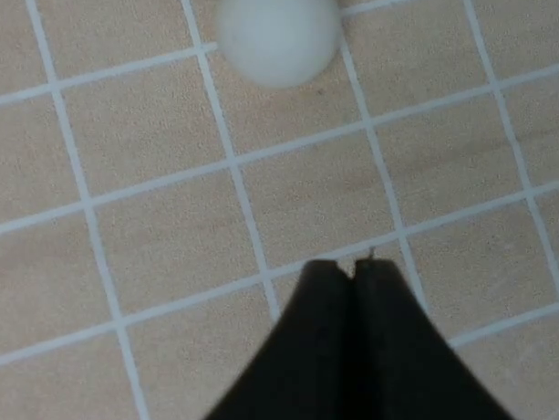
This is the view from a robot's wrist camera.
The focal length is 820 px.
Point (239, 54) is 0.026 m above the work surface.
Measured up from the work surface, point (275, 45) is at 0.032 m.
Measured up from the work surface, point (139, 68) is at 0.000 m.
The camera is 0.273 m above the work surface.
